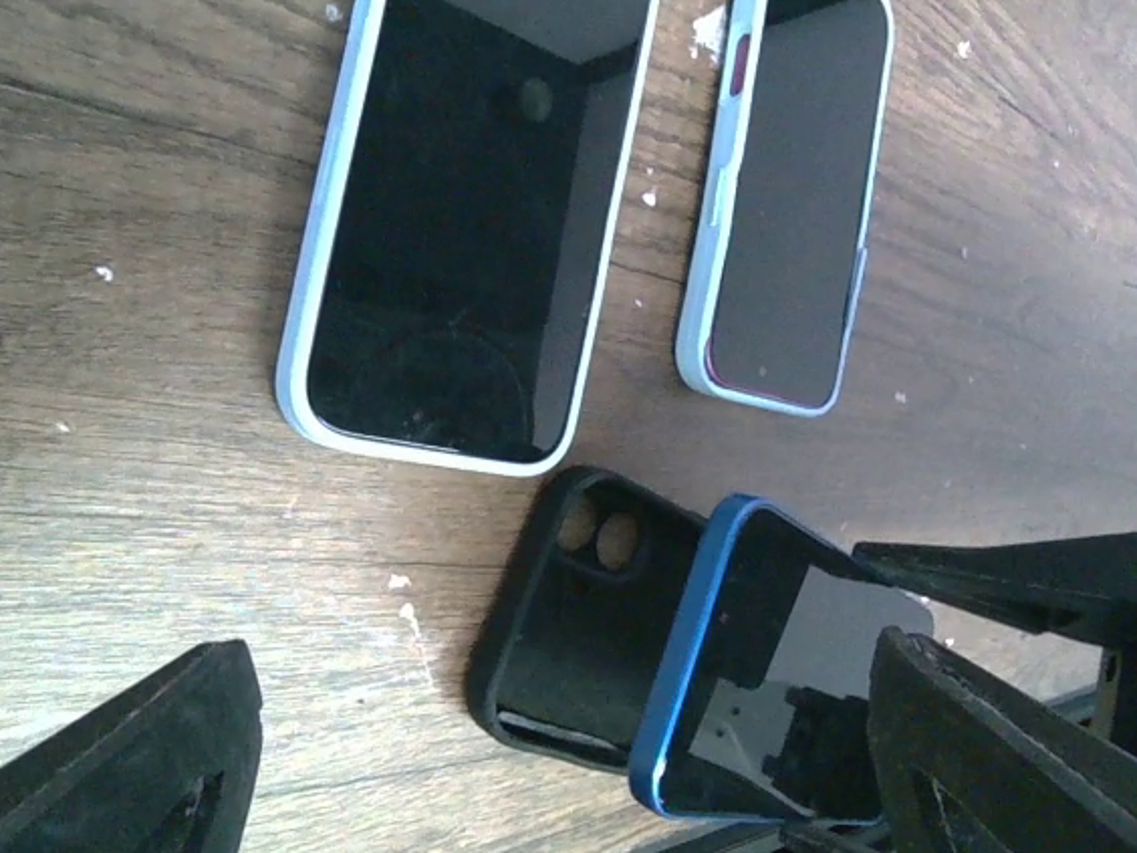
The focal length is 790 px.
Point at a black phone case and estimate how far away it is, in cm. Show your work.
Position in the image: (565, 656)
Endpoints: (536, 750), (624, 480)
Size in pixels = √((624 − 536)² + (750 − 480)²) = 284 px
True size ≈ 7.5 cm
Distance = focal length × true size ÷ size in pixels = 790 × 7.5 ÷ 284 = 20.9 cm
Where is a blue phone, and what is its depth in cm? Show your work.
Position in the image: (754, 720)
Endpoints: (744, 819), (830, 544)
Size in pixels = √((830 − 744)² + (819 − 544)²) = 288 px
True size ≈ 7.0 cm
Distance = focal length × true size ÷ size in pixels = 790 × 7.0 ÷ 288 = 19.2 cm
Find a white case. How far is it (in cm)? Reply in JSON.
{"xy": [355, 47], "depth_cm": 16.2}
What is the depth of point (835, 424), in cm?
29.7
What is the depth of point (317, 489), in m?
0.176
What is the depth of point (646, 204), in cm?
22.9
